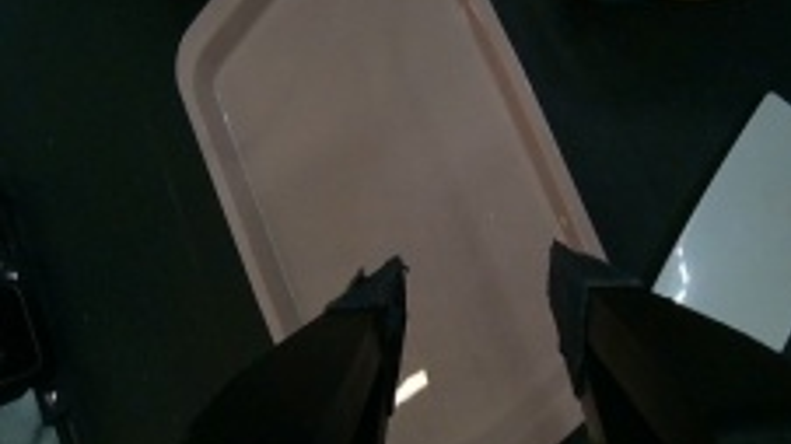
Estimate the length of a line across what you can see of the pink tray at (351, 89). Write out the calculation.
Actual size: about 15.2 cm
Opposite edges: (244, 255), (540, 120)
Size in pixels = sqrt((540 - 244)^2 + (255 - 120)^2) = 325 px
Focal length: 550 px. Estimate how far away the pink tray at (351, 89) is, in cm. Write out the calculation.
Distance = focal length * actual size / size in pixels = 550 * 15.2 / 325 = 25.7 cm
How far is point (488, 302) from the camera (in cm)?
25.3
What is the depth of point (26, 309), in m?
0.308
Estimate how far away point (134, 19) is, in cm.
30.1
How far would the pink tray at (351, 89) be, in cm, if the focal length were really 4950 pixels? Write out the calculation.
Distance = focal length * actual size / size in pixels = 4950 * 15.2 / 325 = 231.5 cm
